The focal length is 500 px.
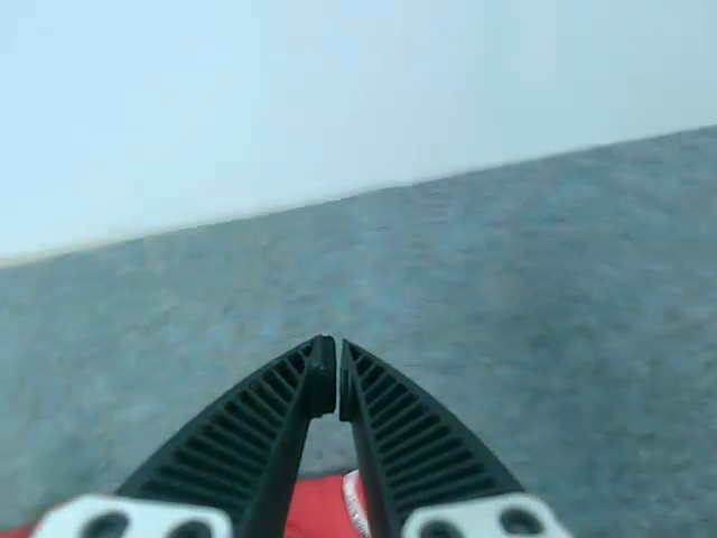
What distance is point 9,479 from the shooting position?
364mm

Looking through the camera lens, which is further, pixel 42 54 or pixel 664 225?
pixel 664 225

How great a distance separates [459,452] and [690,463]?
31.6 cm

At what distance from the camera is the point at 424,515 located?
7.5 centimetres

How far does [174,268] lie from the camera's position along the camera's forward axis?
0.442 metres

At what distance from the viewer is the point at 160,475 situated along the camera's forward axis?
8.3 centimetres

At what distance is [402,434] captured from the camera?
0.314ft

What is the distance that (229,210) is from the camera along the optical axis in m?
0.453

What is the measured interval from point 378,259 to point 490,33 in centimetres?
18.7

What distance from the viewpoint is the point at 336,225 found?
0.446m

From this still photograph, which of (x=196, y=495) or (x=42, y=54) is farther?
(x=42, y=54)

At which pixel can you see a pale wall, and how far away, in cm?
[337,91], 37.0 cm

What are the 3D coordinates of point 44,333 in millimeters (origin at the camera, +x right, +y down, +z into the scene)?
(-271, 53, 422)

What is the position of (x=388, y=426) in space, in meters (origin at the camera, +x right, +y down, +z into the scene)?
(0.004, 0.030, 0.098)

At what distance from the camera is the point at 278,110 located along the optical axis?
0.376 meters

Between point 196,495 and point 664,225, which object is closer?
point 196,495

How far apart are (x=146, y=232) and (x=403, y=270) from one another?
0.240 meters

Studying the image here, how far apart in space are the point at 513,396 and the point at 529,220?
0.153 m
